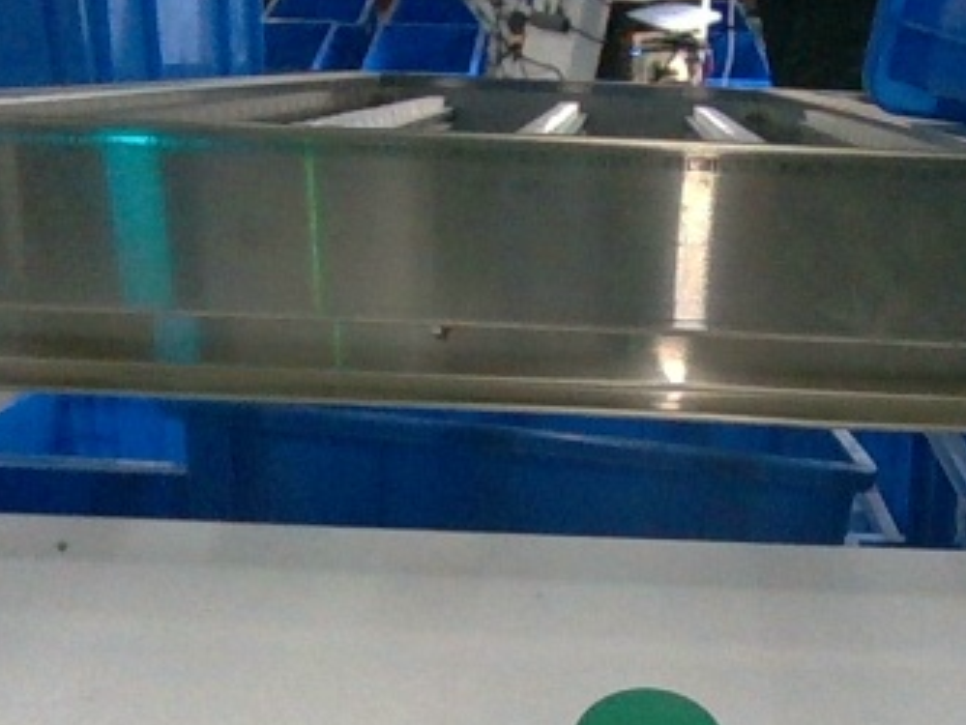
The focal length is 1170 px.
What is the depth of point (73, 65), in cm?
87.6
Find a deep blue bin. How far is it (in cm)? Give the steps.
Location: (497, 474)
Edge pixels: (193, 461), (872, 486)
Span in pixels = √((872 - 193)² + (486 - 461)²) = 679 px
Physical span ≈ 46.3 cm
Depth = focal length · physical span / span in pixels = 1170 · 46.3 / 679 = 79.8 cm
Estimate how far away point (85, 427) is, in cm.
148.3
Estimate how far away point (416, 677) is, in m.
0.427
